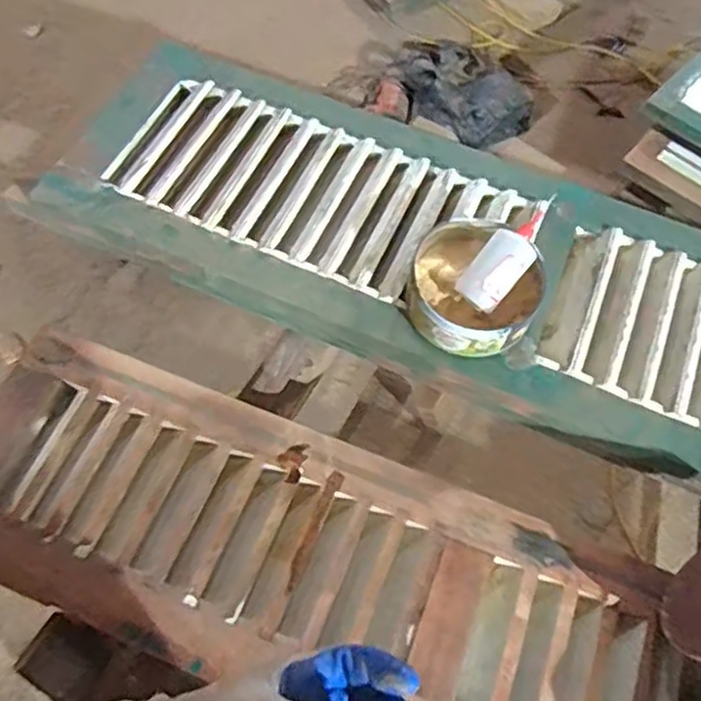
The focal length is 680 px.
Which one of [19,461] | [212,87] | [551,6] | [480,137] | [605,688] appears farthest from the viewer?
[551,6]

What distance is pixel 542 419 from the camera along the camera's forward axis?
791mm

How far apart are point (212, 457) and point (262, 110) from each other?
496 mm

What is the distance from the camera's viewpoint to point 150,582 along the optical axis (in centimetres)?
69.9

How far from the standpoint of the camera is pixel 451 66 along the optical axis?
2.028 metres

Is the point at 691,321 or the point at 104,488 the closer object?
the point at 104,488

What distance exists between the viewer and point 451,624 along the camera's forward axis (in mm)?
695

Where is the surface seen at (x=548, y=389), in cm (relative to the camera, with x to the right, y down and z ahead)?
(22.6, 4.4, 78.6)

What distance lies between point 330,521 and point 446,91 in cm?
152.3

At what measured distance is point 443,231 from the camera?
0.816 metres

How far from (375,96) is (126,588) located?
170.7 centimetres

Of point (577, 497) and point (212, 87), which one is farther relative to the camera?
point (577, 497)

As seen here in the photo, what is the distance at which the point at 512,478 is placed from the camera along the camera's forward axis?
1578 mm

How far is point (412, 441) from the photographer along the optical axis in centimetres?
157.6

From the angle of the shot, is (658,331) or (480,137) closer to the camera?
(658,331)

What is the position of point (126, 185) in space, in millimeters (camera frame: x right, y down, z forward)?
(-291, -215, 882)

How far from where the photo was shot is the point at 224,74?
0.987 meters

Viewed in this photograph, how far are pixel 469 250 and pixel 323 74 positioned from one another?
72.55 inches

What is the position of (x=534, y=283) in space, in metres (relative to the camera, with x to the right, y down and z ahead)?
(0.207, -0.075, 0.773)

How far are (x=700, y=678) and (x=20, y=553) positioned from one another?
2.282 feet

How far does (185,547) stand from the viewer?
718mm

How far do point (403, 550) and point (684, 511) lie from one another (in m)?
0.998

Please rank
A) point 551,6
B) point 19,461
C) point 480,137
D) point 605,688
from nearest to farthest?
1. point 605,688
2. point 19,461
3. point 480,137
4. point 551,6
